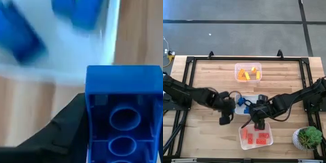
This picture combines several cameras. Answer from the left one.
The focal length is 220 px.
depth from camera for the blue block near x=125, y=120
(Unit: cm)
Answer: Roughly 9.1 centimeters from the viewpoint.
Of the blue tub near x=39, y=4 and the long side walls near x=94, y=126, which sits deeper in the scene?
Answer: The blue tub is the farther one.
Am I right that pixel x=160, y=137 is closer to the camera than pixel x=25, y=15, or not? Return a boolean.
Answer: True
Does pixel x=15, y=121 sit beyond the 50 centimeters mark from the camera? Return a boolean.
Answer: False
